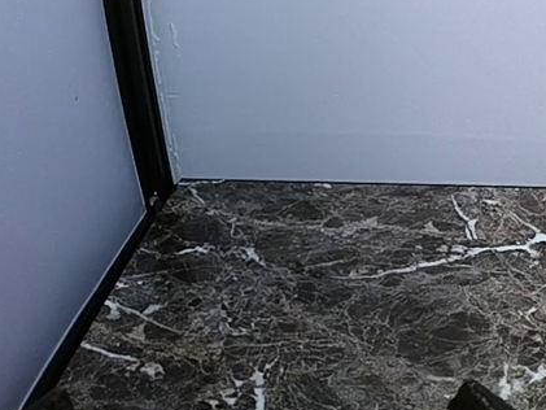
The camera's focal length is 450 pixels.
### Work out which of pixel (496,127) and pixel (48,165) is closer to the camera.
Pixel (48,165).

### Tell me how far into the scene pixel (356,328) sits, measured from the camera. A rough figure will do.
About 29cm.

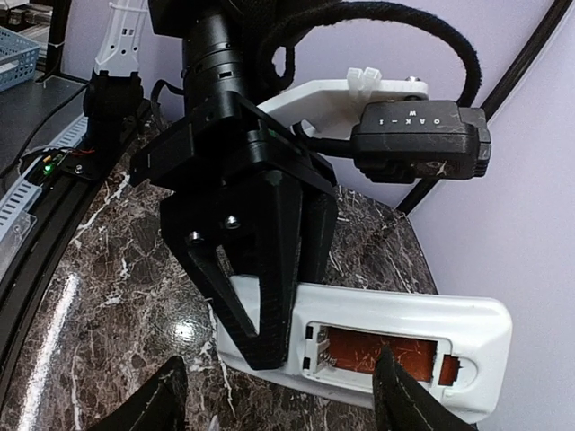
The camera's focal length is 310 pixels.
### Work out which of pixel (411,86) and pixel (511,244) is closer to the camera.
Pixel (411,86).

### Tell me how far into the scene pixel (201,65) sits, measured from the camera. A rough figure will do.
About 15cm.

